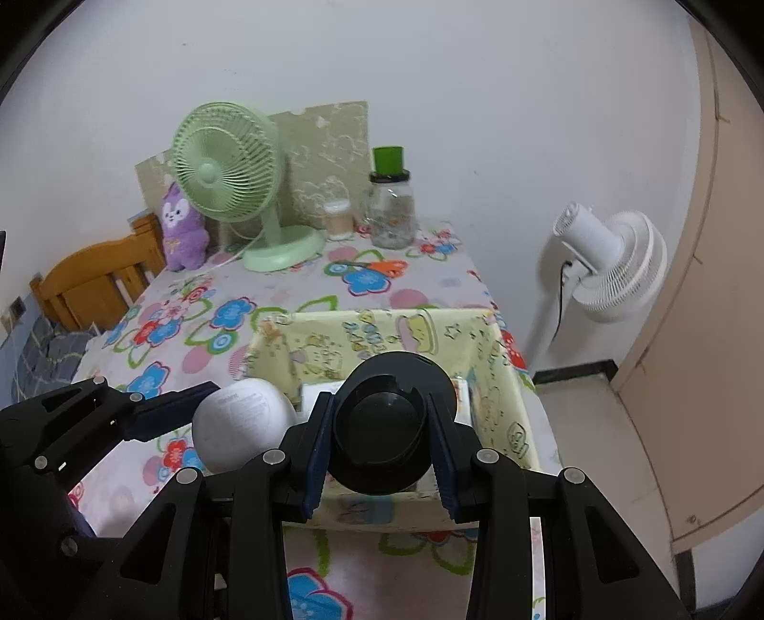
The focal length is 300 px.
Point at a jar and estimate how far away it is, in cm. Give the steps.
Location: (391, 218)
Opposite edges: (365, 213), (414, 207)
Apparent span = √((414 − 365)² + (213 − 207)²) = 49 px
Real span ≈ 8.8 cm
Depth = focal length × real span ÷ apparent span = 300 × 8.8 ÷ 49 = 53.9 cm
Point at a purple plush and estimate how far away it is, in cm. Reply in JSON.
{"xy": [186, 240], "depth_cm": 52.3}
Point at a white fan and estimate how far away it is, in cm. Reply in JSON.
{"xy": [616, 274], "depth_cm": 46.0}
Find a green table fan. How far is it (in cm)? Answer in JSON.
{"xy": [227, 153], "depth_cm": 32.7}
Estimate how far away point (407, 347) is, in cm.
25.2
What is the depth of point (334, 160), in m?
0.543
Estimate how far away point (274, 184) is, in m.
0.392
